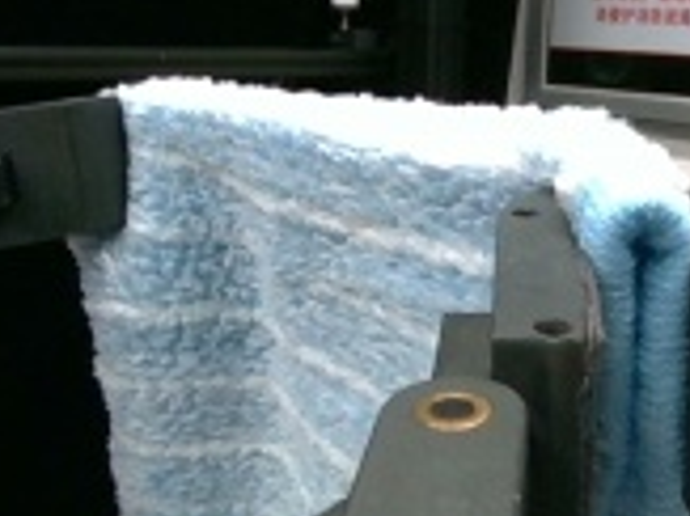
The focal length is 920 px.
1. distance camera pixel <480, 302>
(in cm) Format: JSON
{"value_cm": 13.3}
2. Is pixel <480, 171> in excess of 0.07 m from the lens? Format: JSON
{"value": true}
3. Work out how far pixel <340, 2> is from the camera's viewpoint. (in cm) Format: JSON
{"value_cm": 145.8}
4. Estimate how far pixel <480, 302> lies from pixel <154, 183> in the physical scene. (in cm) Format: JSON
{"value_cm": 7.5}
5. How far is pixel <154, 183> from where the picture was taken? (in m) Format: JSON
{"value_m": 0.181}
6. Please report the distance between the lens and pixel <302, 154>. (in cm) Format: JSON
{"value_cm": 16.4}
